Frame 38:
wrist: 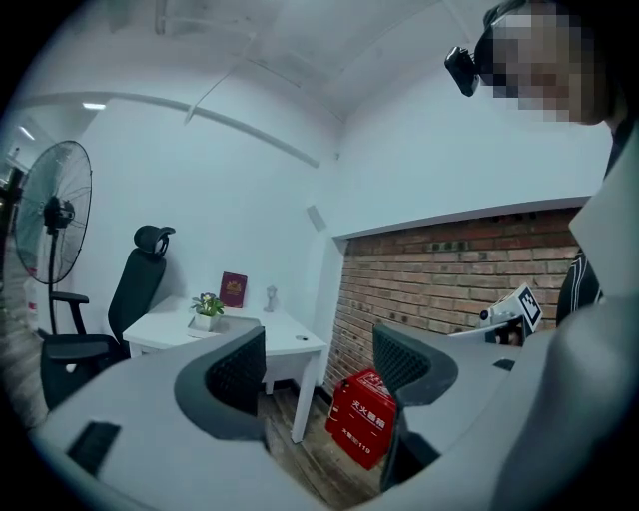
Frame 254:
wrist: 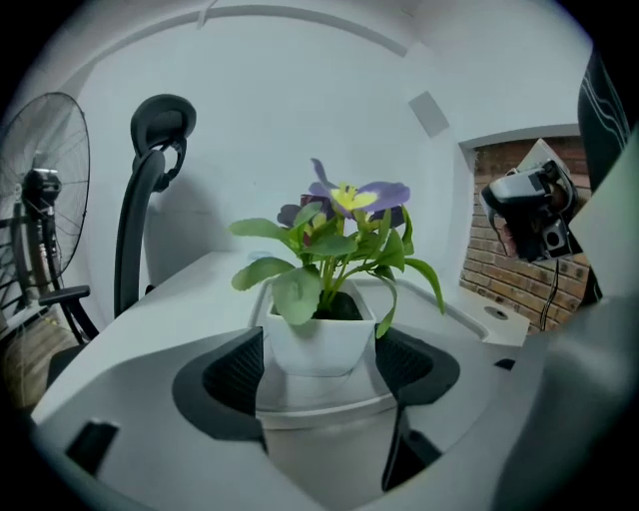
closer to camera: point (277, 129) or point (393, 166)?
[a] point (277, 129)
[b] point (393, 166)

a

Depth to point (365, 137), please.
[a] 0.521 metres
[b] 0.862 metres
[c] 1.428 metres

a

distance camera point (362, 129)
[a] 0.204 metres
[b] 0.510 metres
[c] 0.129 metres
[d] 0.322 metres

b

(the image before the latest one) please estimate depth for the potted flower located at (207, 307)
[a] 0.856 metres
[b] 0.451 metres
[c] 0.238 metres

b

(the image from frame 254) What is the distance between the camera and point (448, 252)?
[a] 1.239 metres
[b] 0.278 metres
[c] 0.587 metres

c

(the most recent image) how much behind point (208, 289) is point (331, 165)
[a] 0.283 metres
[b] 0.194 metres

a

